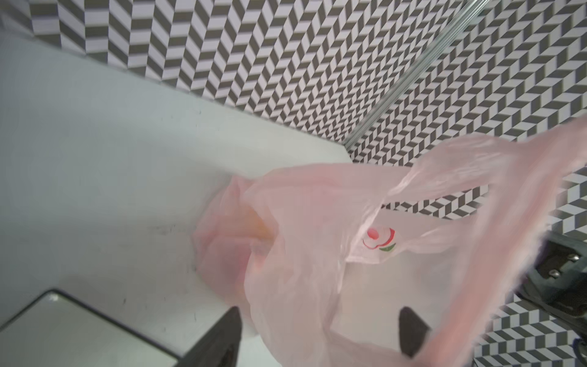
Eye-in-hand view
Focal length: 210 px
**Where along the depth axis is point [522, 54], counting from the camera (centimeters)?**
Depth: 49.7 cm.

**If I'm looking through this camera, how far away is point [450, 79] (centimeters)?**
Around 59.9 cm.

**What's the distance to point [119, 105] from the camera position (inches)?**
That's 12.2 in.

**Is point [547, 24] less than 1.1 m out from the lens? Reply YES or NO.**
YES

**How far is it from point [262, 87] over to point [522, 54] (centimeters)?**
About 63.1 cm, straight-line.

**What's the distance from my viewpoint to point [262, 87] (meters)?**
Maybe 0.493 m.

